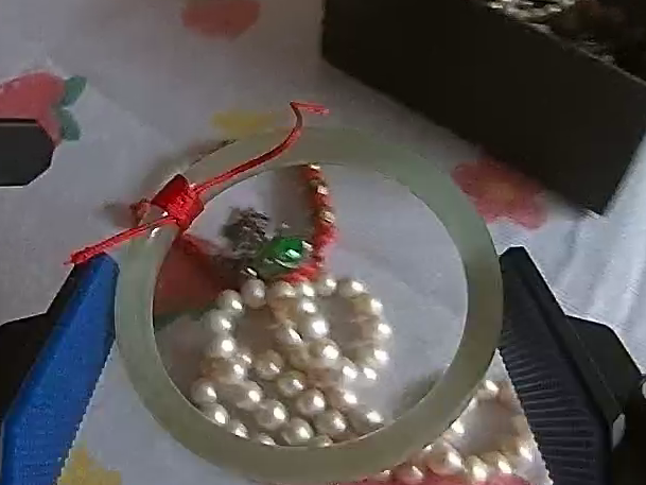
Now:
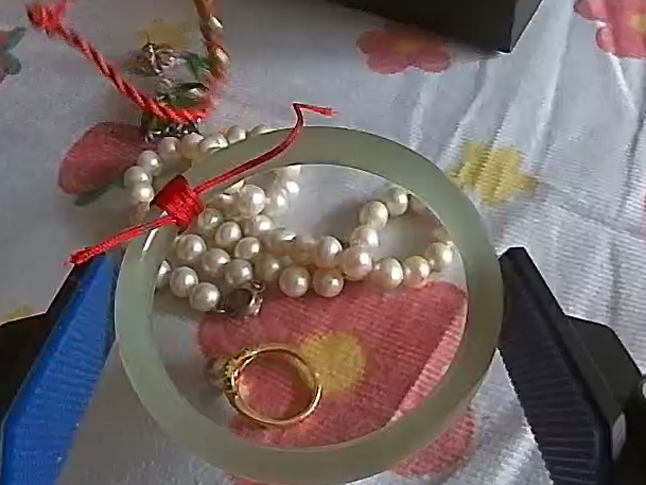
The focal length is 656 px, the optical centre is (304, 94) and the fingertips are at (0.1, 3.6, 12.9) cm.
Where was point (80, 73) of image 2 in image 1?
[147, 158]
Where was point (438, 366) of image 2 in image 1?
out of view
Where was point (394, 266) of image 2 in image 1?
[476, 465]
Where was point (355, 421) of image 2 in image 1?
out of view
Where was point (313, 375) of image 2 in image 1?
out of view
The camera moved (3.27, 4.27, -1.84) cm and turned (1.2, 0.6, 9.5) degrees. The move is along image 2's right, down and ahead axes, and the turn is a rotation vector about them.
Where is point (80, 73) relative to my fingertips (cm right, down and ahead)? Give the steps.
Same point in image 1: (147, 158)
Lens distortion: small
Without the rotation = (147, 158) rotated by (-1.2, -0.6, -9.5) degrees = (153, 198)
Disparity in y = 198 − 73 = 125 px
Pixels from centre = 198 − 94 = 104 px
Depth = (focal length × move down − pixels from centre × move ahead) ÷ disparity = (656 × 4.27 − 104 × (-1.84)) ÷ 125 = (2801.12 − (-191.36)) ÷ 125 = 2992.48 ÷ 125 = 23.9 cm
Right of the camera ≈ -8.5 cm
Down from the camera ≈ -0.8 cm
From the fingertips = (right, down, depth) − fingertips = (-8.5, -0.8, 23.9) − (0.1, 3.6, 12.9) = (-8.6, -4.4, 11.0) cm
Between the fingers? no
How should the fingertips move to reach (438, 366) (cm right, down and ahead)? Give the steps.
Same point in image 1: out of view, so can't triangulate
Estimated depth ≈ 13.7 cm
Right of the camera ≈ 3.0 cm
Down from the camera ≈ 6.1 cm
From the fingertips = (right, down, depth) − fingertips = (3.0, 6.1, 13.7) − (0.1, 3.6, 12.9) = (2.9, 2.5, 0.8) cm
Between the fingers? no
